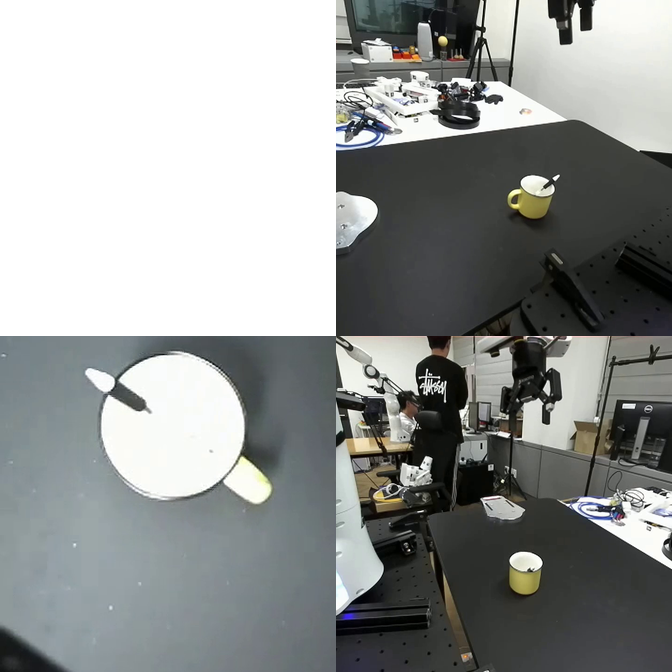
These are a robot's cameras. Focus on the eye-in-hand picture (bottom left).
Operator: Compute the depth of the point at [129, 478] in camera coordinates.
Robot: 20.8 inches.
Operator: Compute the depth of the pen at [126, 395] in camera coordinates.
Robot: 20.1 inches.
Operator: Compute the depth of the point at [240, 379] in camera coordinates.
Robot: 23.5 inches.
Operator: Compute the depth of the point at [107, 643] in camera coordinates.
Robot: 25.3 inches.
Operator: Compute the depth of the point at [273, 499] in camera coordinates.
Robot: 24.1 inches.
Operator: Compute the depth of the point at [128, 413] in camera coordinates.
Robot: 20.6 inches.
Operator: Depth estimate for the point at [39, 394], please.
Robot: 23.9 inches.
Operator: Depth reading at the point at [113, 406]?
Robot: 20.5 inches.
